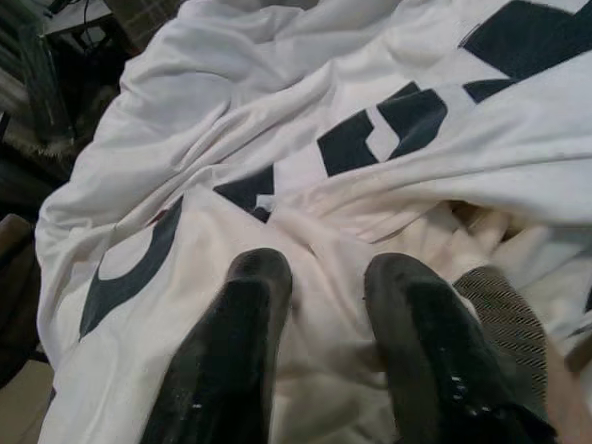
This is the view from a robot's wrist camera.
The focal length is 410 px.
3D dist the spot at pixel column 364, row 223 to the spot at pixel column 207, row 357 (inches): 3.1
the spot at pixel column 376, row 286 distance from viewpoint (inches): 3.9
the spot at pixel column 236, row 123 distance from lens (inches): 10.3
the spot at pixel column 364, row 223 z-depth (inches): 5.2
